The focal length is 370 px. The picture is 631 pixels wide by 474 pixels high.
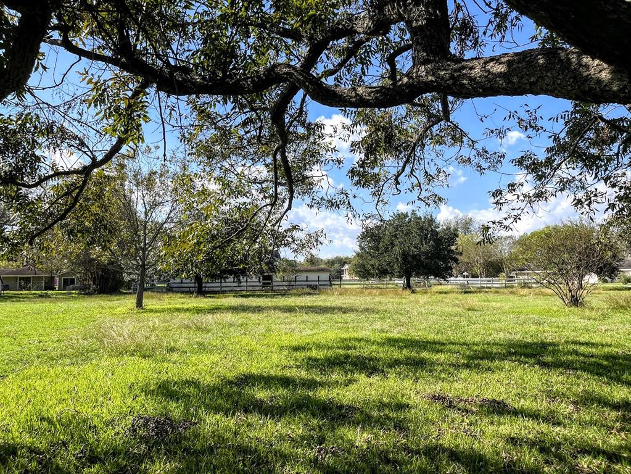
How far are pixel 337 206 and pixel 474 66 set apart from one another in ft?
15.9

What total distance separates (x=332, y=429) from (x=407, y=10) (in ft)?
12.7

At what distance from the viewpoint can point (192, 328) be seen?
1038 centimetres

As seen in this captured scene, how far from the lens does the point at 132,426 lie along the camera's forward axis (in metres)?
3.45

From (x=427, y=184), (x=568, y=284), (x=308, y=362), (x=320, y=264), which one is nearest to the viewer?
(x=308, y=362)

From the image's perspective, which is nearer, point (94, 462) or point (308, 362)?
point (94, 462)

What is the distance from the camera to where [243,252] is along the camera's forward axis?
20.3 feet

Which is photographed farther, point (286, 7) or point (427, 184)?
point (427, 184)

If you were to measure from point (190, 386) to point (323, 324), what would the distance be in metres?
6.54

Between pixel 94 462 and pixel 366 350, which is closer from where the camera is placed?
pixel 94 462

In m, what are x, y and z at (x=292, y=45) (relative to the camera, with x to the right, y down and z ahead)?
(-0.34, -2.86, 5.50)

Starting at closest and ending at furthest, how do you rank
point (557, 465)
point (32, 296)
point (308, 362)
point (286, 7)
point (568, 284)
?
1. point (557, 465)
2. point (286, 7)
3. point (308, 362)
4. point (568, 284)
5. point (32, 296)

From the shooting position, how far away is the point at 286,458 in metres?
2.90

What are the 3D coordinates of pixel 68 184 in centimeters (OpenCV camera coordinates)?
(-370, -79, 550)

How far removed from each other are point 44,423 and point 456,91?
4.81 metres

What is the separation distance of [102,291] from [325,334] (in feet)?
121

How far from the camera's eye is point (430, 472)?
2.70 meters

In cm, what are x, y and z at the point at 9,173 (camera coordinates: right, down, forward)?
(-404, -83, 484)

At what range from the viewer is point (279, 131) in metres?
4.80

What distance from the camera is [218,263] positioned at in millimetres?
6102

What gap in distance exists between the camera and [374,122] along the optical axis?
6879mm

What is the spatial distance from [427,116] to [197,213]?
483 cm

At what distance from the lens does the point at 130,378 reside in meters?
5.16
